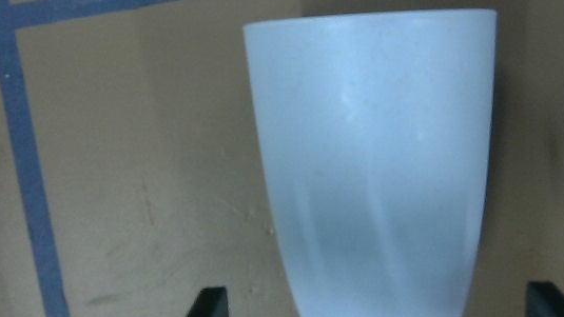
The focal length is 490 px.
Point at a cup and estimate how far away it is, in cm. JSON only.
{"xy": [373, 102], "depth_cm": 12.7}
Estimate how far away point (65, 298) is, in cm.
20.2
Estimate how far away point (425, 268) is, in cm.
14.1
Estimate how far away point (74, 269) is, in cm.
20.2
